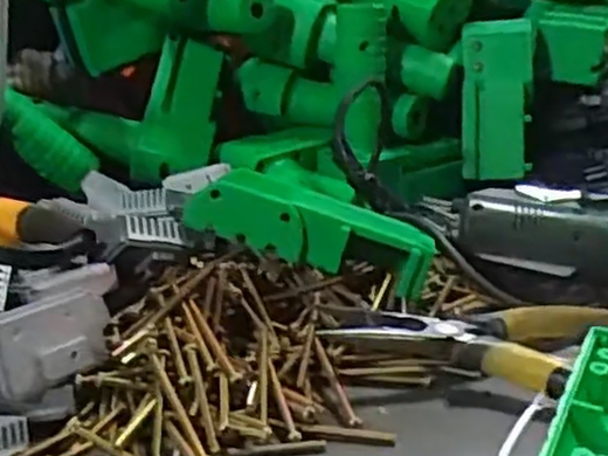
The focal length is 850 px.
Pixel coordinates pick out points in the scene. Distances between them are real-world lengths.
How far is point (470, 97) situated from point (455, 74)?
2.1cm

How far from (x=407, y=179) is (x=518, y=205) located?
0.464 feet

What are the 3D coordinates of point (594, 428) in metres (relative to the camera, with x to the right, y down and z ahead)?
(0.094, 0.065, 0.273)

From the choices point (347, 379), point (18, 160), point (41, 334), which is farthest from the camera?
point (18, 160)

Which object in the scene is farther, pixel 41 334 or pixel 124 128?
pixel 124 128

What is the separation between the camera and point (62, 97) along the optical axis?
62.3cm

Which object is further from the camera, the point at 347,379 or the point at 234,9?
the point at 234,9

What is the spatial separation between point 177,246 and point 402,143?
0.798ft

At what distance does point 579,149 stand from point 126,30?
0.34 meters

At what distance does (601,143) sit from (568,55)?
0.07 m

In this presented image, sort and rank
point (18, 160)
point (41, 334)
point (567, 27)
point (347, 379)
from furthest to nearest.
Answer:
point (567, 27) > point (18, 160) > point (347, 379) > point (41, 334)

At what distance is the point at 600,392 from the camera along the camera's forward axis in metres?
0.29

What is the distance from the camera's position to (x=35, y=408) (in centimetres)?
33.2

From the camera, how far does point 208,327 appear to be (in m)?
0.37

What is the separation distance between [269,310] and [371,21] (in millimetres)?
240

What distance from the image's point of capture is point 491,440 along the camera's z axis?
32.4 cm

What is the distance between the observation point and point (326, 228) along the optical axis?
0.39 metres

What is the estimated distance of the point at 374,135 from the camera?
57.0 centimetres

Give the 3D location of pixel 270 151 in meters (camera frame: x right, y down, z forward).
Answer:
(-0.023, -0.054, 0.594)

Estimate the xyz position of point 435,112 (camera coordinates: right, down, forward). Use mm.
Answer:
(93, -81, 596)

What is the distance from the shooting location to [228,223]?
0.40 meters

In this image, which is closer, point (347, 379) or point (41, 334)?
point (41, 334)

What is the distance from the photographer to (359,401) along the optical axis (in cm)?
35.6
